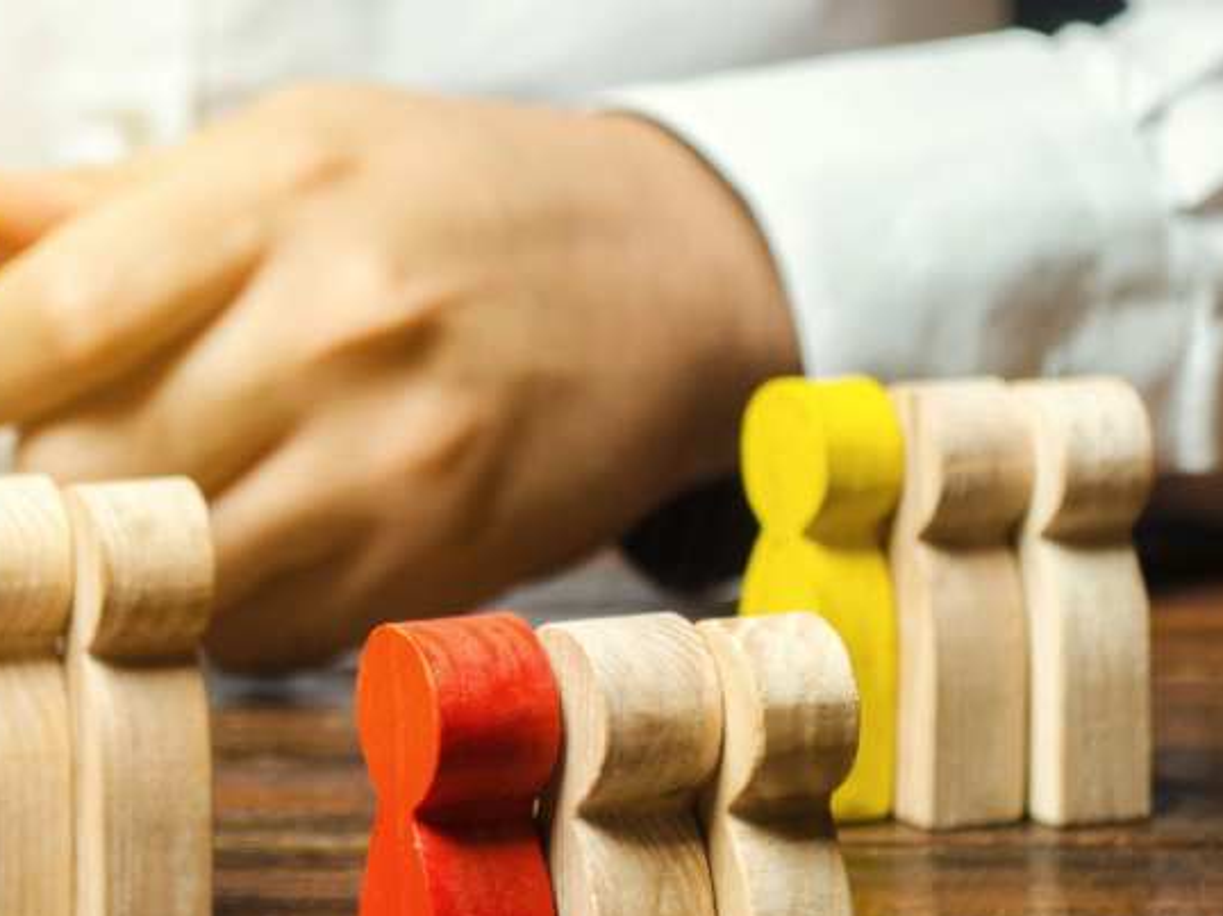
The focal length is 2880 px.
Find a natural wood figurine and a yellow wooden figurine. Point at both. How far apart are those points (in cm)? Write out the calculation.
Natural wood figurine: pixel (1, 721), depth: about 30.1 cm
Yellow wooden figurine: pixel (830, 546), depth: about 34.5 cm
Offset in the image plane: about 9.7 cm
Depth offset = 34.5 - 30.1 = 4.4 cm
Straight-line distance = sqrt(offset in the image plane^2 + depth offset^2) = sqrt(9.7^2 + 4.4^2) = 10.7 cm
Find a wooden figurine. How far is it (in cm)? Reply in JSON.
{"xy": [142, 723], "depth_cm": 30.0}
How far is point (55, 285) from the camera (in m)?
0.386
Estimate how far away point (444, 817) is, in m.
0.266
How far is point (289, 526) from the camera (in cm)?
39.2
